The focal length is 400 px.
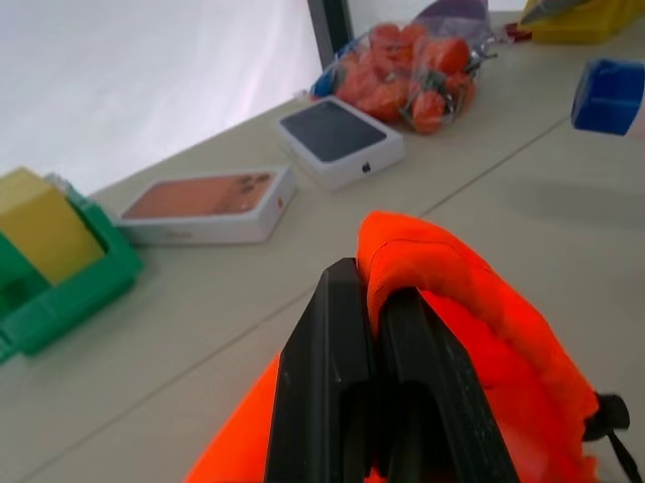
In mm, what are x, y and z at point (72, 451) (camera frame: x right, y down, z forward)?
(-150, 125, 235)

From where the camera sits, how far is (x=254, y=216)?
0.341 meters

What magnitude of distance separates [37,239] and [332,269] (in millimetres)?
337

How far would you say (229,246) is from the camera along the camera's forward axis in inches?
14.28

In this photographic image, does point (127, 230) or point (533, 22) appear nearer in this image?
point (127, 230)

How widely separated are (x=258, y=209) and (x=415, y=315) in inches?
11.47

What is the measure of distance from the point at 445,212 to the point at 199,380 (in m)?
0.221

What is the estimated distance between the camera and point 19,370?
0.305 meters

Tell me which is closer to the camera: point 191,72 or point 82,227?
point 82,227

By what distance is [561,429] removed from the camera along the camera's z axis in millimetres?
99

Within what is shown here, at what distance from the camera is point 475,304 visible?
0.079 meters

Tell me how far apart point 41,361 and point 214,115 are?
0.672m

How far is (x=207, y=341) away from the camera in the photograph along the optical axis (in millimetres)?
277

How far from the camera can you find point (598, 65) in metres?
0.232

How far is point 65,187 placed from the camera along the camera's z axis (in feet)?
1.243

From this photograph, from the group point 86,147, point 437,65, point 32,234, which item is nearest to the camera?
point 32,234

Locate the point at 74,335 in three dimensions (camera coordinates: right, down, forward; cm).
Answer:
(-20.3, 7.6, 32.2)

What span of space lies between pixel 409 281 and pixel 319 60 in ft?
3.259

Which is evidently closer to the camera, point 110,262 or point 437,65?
point 110,262

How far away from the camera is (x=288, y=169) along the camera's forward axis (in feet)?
1.290

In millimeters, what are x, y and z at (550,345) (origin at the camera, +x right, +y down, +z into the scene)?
(51, 23, 89)

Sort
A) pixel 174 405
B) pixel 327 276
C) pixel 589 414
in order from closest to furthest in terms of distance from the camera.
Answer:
pixel 327 276, pixel 589 414, pixel 174 405

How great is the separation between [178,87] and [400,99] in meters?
0.551
